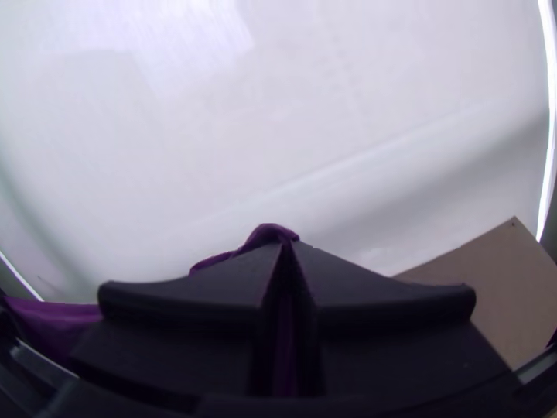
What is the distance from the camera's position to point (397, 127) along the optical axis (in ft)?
1.239

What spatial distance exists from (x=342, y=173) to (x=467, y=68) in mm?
290

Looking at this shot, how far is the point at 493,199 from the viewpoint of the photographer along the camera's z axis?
1.533 ft

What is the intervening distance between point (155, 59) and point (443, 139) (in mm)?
487

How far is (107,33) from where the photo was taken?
0.909 ft

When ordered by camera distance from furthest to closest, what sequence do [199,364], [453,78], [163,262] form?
[163,262] > [453,78] > [199,364]

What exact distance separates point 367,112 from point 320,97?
0.077m

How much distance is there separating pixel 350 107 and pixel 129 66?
13.53 inches

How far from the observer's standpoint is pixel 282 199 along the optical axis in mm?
455

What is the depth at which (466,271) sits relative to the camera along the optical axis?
395mm

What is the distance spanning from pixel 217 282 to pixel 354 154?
1.280 feet

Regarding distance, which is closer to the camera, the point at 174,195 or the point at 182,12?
the point at 182,12

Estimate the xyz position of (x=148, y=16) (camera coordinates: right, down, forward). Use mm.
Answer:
(-193, -266, 271)

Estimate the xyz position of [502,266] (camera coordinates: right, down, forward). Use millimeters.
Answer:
(405, 122, 350)

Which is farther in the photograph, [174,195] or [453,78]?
[174,195]

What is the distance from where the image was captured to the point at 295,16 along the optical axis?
11.17 inches

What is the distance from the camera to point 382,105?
1.171 feet

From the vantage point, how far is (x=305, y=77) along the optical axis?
1.100 feet

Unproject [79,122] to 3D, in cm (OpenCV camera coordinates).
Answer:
(-36.0, -14.0, 35.8)

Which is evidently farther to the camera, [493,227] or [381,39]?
[493,227]

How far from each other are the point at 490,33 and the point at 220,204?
578 mm

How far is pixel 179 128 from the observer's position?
1.240 feet

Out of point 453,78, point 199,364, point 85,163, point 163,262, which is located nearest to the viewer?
point 199,364
